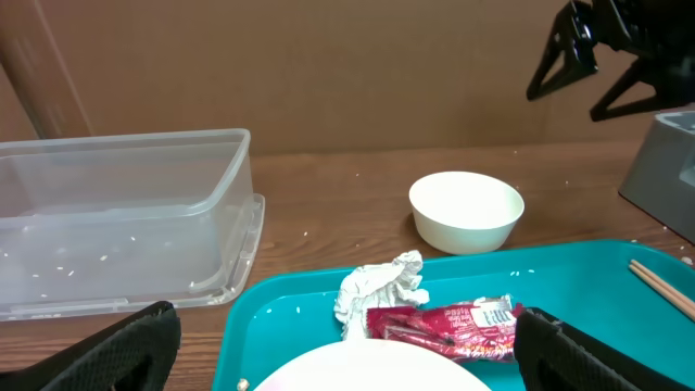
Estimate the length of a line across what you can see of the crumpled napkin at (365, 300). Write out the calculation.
Real span ≈ 7.6 cm
Edges: (334, 310), (419, 284)
Apparent span = √((419 − 334)² + (310 − 284)²) = 89 px
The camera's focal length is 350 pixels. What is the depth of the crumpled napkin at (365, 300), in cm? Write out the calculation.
Distance = focal length × real span ÷ apparent span = 350 × 7.6 ÷ 89 = 29.9 cm
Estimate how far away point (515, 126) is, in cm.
60.1
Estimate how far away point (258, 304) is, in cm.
31.3
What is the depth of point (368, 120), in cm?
59.3
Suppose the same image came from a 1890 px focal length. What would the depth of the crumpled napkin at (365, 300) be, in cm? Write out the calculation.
Distance = focal length × real span ÷ apparent span = 1890 × 7.6 ÷ 89 = 161.4 cm
